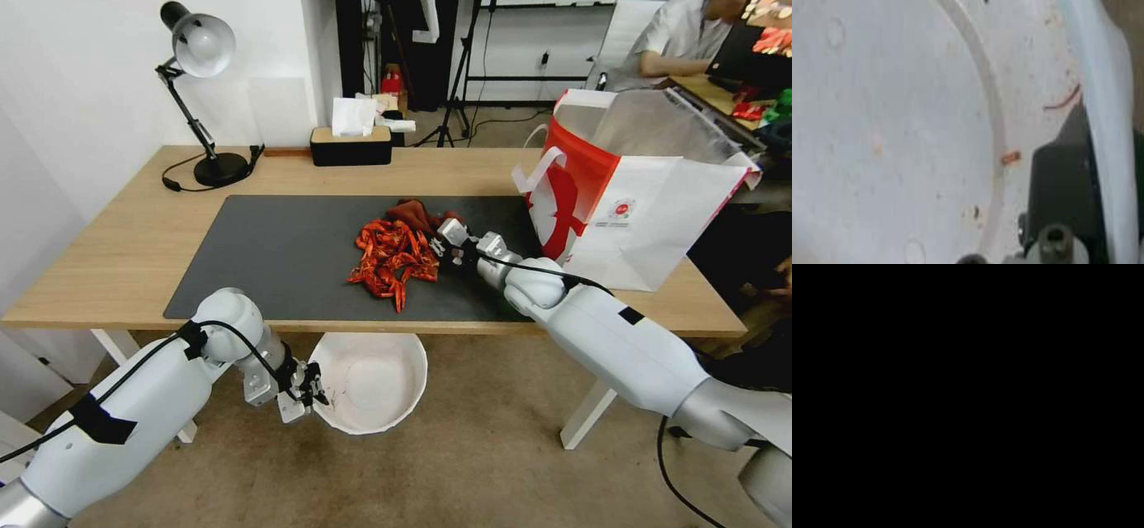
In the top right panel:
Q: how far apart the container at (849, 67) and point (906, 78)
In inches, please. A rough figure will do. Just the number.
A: 1
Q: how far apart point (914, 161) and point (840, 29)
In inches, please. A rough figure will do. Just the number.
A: 2
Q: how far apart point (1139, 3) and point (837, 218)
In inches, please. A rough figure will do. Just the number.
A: 23
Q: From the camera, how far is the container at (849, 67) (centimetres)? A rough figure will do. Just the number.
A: 21
